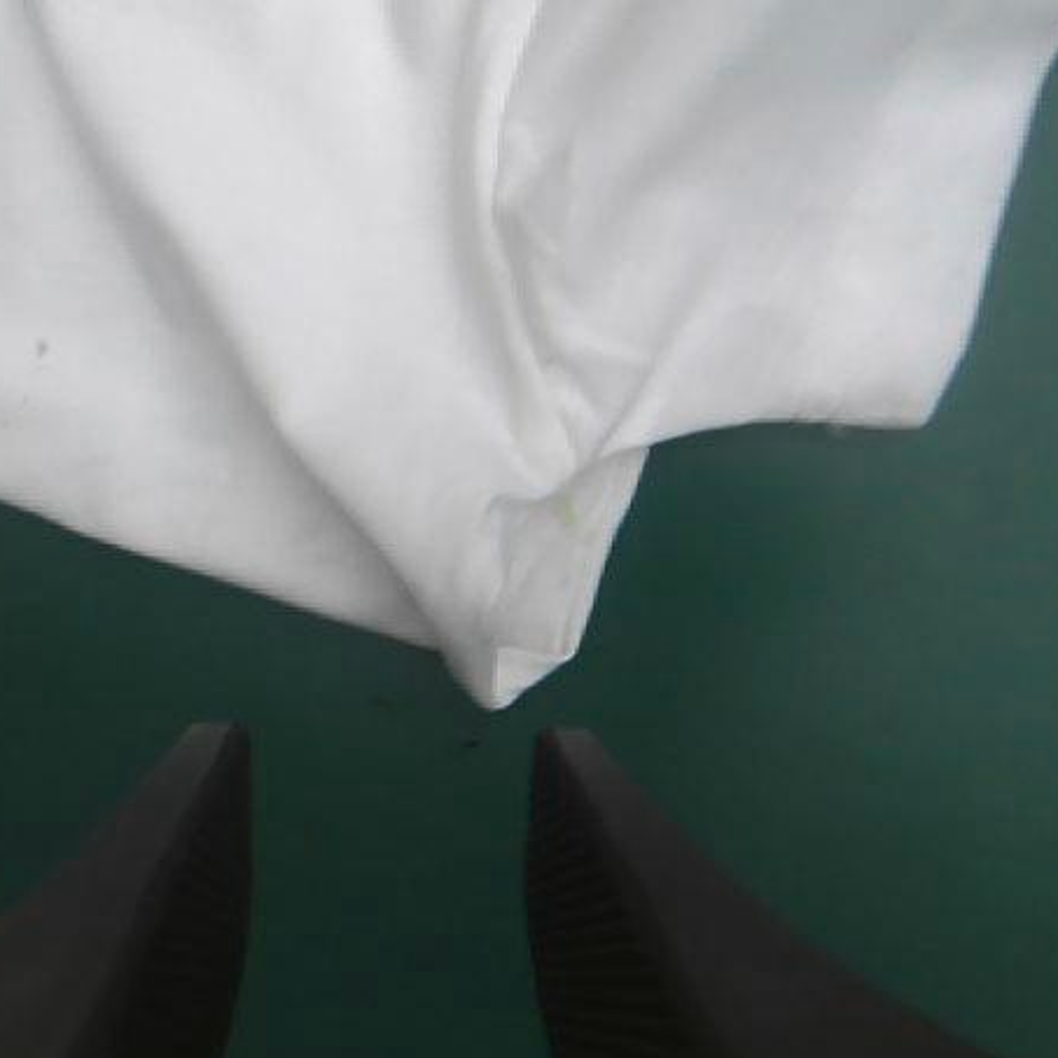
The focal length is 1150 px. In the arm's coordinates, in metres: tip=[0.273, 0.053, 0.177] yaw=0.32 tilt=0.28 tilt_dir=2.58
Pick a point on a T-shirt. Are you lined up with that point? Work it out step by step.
T-shirt: at (335, 258)
Where the gripper would land: (464, 635)
Gap right in the picture ≈ -0.025 m
Gap up in the picture ≈ 0.063 m
Picture right, in the arm's axes = (cos(yaw), sin(yaw)) = (cos(0.32), sin(0.32)) = (0.949, 0.315)
Picture up, in the arm's axes = (-sin(yaw), cos(yaw)) = (-0.315, 0.949)
Move = gap right · picture right + gap up · picture up = -0.025 · (0.949, 0.315) + 0.063 · (-0.315, 0.949) = (-0.044, 0.052) m
Goal = tip + move = (0.273, 0.053) + (-0.044, 0.052) = (0.229, 0.105) m
Distance to move = √((-0.044)² + 0.052²) = 0.068 m
Lined up (within 0.02 m)? 0.068 ≥ 0.02, so no
